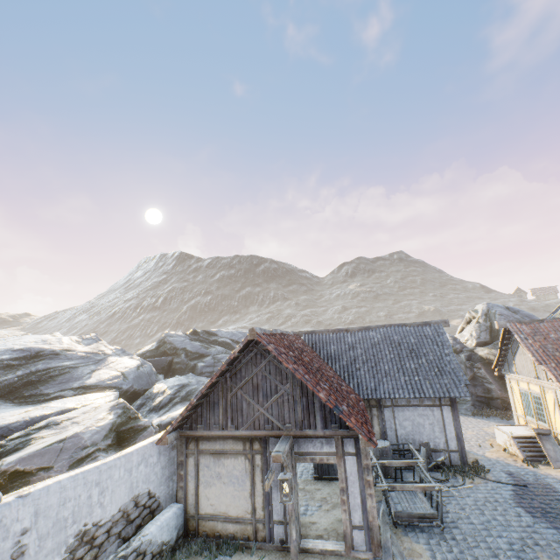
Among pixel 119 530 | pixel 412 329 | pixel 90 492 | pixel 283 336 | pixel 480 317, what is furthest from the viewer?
pixel 480 317

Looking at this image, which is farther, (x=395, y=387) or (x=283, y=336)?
(x=395, y=387)

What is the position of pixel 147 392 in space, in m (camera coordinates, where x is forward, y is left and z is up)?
(19.53, 9.25, -7.84)

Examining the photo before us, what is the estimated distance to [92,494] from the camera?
6.62m

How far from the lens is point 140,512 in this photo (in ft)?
25.2

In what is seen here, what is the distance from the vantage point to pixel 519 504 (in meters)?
9.03

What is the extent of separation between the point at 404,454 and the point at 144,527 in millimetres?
9894

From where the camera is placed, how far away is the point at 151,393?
62.6ft

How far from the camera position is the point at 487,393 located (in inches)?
754

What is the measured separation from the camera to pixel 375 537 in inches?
289

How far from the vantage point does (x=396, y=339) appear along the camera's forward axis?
13945 millimetres

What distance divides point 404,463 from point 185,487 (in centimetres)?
755

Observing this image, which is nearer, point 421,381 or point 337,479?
point 337,479

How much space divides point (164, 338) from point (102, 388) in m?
11.2

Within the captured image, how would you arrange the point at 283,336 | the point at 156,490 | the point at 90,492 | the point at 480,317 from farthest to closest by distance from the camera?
the point at 480,317, the point at 283,336, the point at 156,490, the point at 90,492

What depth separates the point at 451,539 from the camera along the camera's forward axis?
7.73 m

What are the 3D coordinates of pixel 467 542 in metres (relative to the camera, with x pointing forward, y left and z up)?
(7.59, -5.09, -7.10)

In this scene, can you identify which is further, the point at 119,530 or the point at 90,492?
the point at 119,530

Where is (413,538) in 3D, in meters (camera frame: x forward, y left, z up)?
(7.85, -3.74, -7.25)

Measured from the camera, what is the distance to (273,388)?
27.5ft

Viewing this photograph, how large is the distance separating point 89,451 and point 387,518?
989 cm

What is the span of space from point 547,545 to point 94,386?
20.5 metres

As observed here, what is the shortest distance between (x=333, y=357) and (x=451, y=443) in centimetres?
587
